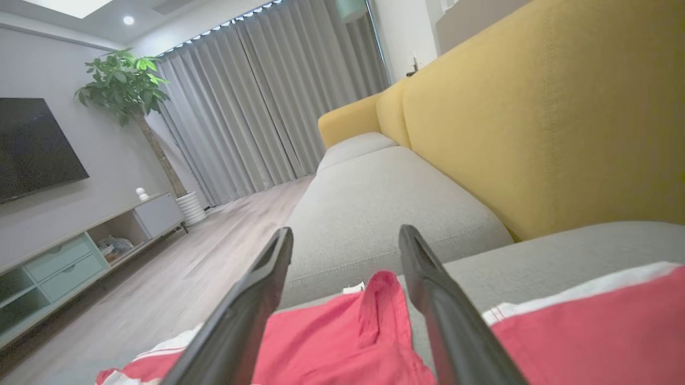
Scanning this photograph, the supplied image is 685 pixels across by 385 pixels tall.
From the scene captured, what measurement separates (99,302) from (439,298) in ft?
8.29

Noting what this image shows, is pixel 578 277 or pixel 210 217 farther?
pixel 210 217

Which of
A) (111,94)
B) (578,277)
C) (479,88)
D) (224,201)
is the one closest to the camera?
(578,277)

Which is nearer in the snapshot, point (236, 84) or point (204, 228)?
point (204, 228)

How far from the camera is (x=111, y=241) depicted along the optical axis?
7.169 ft

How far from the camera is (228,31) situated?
3115mm

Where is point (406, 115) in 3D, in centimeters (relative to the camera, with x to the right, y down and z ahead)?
(32.7, -51.0, 136.2)

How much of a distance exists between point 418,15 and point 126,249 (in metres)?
2.91

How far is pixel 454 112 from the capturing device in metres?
0.70

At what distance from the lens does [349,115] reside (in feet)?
8.58

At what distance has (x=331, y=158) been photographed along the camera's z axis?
188.0 centimetres

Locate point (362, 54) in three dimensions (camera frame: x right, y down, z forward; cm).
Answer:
(22.8, -192.5, 316.9)

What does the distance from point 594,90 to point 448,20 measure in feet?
3.87

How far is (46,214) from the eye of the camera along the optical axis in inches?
74.46

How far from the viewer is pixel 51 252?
1.60 meters

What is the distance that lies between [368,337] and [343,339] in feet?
0.10

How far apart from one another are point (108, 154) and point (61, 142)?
1.630 feet

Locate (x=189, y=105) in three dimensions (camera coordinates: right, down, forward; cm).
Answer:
(-201.3, -142.0, 340.2)

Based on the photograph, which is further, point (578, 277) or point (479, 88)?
point (479, 88)

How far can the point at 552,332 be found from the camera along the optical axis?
0.18 m

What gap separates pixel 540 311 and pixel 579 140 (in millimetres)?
339

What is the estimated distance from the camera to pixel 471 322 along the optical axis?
6.3cm

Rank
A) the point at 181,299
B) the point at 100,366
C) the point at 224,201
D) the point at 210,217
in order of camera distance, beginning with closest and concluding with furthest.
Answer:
the point at 100,366 → the point at 181,299 → the point at 210,217 → the point at 224,201
